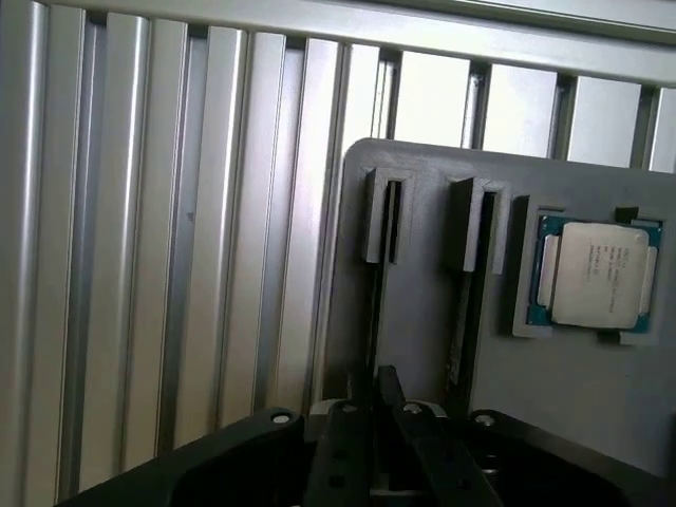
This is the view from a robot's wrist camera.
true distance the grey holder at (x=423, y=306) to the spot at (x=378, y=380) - 47 millimeters
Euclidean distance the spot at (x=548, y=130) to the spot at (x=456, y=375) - 114 millimeters
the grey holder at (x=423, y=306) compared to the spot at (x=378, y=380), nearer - the spot at (x=378, y=380)
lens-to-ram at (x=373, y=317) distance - 169 millimeters
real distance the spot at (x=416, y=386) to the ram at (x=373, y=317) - 36 millimeters
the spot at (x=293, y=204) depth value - 177 millimeters
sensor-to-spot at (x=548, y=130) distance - 181 millimeters
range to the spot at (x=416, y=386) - 175 millimeters
